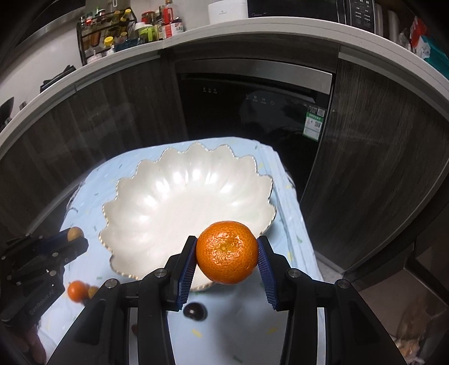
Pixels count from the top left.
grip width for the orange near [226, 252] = 3.8 cm
